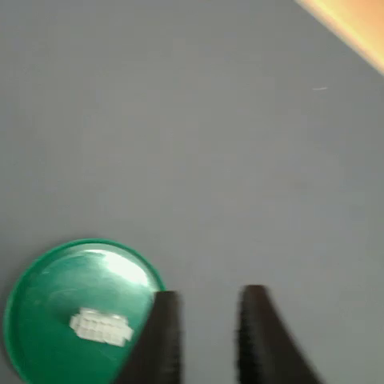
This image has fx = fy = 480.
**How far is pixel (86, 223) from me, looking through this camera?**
26.1 centimetres.

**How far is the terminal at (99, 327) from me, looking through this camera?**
24.2 centimetres.

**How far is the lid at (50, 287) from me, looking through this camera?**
25.4 centimetres.

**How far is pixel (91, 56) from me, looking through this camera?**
26.7 centimetres.

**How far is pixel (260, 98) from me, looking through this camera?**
28.4 centimetres.

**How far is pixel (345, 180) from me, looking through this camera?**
29.2 centimetres.

